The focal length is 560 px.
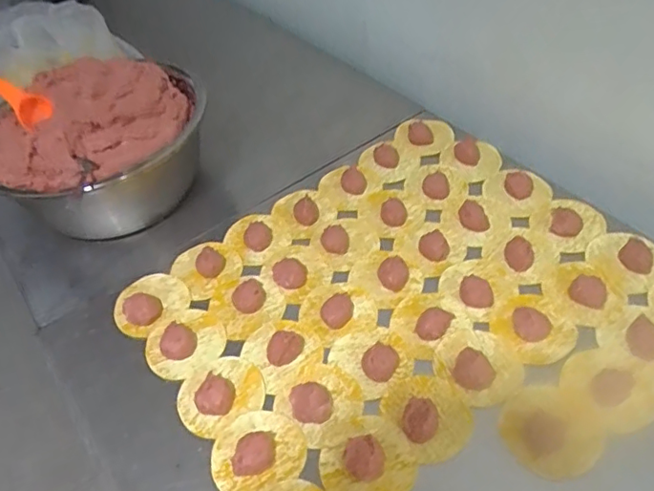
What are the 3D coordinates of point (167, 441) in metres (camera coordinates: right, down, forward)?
(-0.147, 0.181, 0.519)

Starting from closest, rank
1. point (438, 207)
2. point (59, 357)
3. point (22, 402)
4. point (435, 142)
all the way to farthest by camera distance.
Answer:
1. point (59, 357)
2. point (438, 207)
3. point (435, 142)
4. point (22, 402)

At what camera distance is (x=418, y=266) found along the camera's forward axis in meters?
0.635

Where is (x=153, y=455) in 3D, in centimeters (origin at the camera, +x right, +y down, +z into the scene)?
(-15.8, 19.1, 51.4)

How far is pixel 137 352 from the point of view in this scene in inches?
23.30

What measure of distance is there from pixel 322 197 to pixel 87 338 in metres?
0.319

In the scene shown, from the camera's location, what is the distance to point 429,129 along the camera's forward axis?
78.1cm

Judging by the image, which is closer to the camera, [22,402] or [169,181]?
[169,181]

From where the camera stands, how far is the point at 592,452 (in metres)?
0.480

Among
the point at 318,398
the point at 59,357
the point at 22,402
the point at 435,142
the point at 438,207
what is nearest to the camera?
the point at 318,398

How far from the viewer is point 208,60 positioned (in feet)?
3.915

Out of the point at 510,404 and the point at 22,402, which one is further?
the point at 22,402

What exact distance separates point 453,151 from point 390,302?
25.5 cm

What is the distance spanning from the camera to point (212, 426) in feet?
1.731

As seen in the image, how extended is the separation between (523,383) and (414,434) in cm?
12.0

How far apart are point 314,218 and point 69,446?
999 millimetres

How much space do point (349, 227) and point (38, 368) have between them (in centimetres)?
98.1

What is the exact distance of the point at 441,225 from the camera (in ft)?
2.191

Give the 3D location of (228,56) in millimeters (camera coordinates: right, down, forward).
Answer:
(-205, -393, 1174)

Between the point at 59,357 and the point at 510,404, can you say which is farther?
the point at 59,357

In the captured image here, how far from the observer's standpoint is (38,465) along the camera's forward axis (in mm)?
1317

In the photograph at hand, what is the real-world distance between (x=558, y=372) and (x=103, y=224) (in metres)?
0.523

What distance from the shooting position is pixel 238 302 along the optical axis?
2.019 feet
